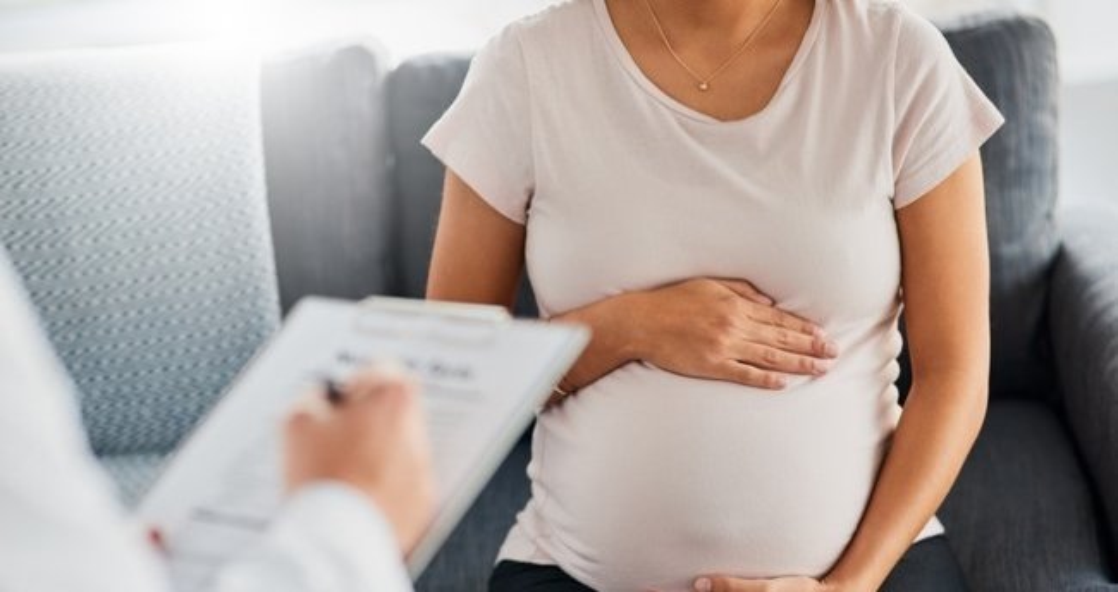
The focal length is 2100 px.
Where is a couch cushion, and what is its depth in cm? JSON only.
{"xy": [1017, 188], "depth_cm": 211.9}
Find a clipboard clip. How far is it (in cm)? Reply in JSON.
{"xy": [432, 320], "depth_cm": 137.1}
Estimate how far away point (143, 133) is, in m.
2.14
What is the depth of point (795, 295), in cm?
174.2
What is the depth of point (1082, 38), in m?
2.52
